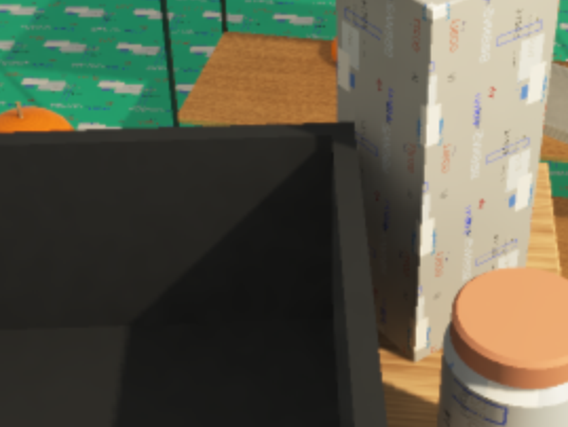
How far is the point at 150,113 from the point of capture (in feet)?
7.899

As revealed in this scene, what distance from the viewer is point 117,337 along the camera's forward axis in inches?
23.35

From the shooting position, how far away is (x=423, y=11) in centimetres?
45.8

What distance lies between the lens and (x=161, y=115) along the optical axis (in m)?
2.400

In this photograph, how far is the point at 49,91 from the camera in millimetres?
2489

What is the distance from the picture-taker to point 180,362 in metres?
0.576

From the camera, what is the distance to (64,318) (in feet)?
1.955

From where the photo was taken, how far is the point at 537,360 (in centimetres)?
42.0

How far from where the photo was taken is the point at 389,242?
0.550 m
